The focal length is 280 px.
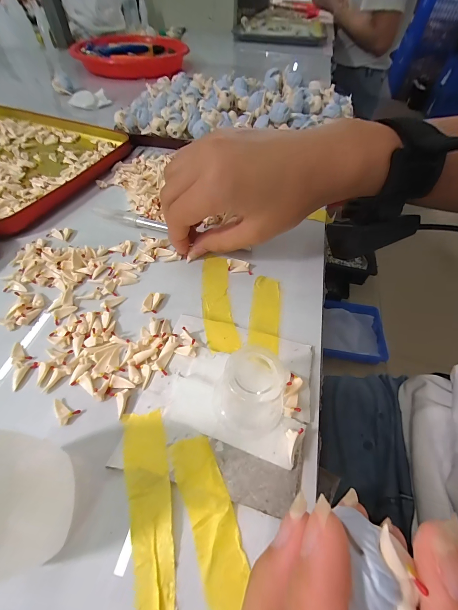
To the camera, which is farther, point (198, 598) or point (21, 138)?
point (21, 138)

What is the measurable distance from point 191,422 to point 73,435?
2.41 inches

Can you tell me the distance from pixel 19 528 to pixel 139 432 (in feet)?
0.180

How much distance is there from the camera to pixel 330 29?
3.388ft

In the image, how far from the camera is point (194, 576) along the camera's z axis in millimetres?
111

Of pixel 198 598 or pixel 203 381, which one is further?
pixel 203 381

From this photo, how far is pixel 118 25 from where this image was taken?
624 millimetres

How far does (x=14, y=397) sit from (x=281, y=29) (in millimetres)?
1171

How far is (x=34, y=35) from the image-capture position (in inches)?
24.33

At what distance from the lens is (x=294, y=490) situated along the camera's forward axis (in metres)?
0.129

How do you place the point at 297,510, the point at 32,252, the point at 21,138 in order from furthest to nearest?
the point at 21,138 → the point at 32,252 → the point at 297,510

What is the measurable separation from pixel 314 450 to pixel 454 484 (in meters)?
0.136

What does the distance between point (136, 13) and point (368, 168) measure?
994 millimetres

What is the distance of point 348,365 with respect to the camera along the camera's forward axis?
102.7cm

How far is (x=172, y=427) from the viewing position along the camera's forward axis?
14.2 cm

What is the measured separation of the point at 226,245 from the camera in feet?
0.657

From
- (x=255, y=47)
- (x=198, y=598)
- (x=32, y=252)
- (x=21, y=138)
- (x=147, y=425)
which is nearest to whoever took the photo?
(x=198, y=598)

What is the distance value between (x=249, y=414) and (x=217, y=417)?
1.7 cm

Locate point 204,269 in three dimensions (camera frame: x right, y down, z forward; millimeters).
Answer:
(-19, -28, 218)

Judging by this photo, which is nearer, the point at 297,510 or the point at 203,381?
the point at 297,510

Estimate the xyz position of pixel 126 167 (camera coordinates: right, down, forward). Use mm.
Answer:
(-113, -151, 302)

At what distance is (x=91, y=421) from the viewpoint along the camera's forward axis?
5.81 inches

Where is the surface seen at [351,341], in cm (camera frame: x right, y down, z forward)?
(45.7, 13.5, 103.0)
